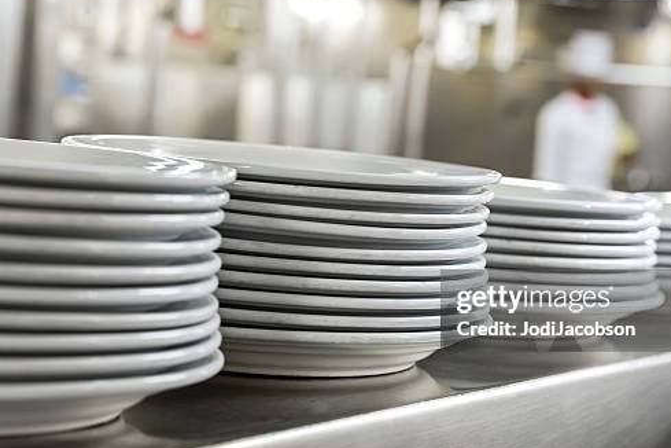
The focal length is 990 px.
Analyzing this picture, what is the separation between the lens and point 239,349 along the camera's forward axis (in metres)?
0.77

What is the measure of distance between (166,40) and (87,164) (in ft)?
11.8

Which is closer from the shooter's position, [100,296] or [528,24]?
[100,296]

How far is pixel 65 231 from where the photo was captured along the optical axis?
0.54m

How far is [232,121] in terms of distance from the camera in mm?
4438

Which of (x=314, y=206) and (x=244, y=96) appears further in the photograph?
(x=244, y=96)

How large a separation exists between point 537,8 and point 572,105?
720 millimetres

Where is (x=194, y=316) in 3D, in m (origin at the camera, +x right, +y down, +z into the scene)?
(-0.08, 0.06, 0.60)

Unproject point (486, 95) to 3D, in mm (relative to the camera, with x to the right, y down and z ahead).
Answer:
(935, -795, 6126)

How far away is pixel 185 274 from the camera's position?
0.59 meters

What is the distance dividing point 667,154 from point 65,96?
4.05 meters

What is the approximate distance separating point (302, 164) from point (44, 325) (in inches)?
15.0

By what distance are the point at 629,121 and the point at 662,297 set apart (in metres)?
5.61

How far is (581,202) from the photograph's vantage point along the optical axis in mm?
932

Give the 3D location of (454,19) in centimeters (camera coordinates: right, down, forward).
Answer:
(72, -123, 595)

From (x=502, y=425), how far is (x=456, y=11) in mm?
5318

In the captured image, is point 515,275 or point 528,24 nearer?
point 515,275

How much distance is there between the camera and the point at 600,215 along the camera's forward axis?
950 millimetres

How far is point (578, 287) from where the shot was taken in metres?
0.95

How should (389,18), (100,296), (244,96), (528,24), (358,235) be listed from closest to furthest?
(100,296) < (358,235) < (244,96) < (389,18) < (528,24)

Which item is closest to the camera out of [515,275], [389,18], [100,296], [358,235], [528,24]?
[100,296]

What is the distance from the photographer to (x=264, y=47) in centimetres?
450

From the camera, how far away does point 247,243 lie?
2.40 feet
